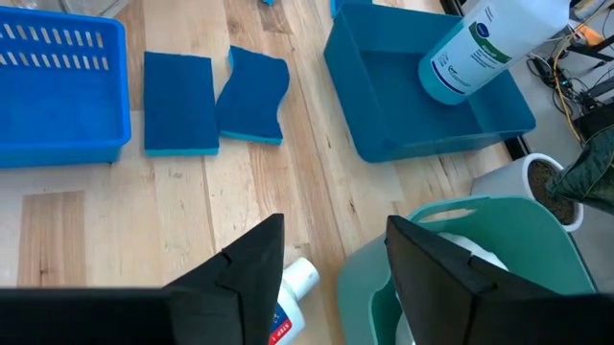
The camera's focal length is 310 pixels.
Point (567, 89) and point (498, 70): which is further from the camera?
point (567, 89)
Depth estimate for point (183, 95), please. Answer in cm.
around 30.0 cm
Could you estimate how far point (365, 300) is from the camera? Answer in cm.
around 22.7 cm
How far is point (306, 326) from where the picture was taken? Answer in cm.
around 27.3 cm
